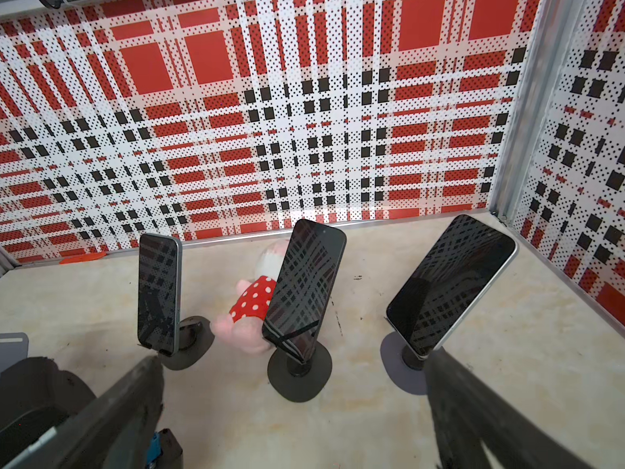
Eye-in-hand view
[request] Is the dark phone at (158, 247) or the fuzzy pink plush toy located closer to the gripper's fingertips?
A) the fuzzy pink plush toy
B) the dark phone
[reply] A) the fuzzy pink plush toy
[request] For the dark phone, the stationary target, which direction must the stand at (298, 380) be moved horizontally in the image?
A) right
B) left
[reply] B) left
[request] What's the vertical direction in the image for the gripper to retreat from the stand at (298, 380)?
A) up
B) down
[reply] A) up
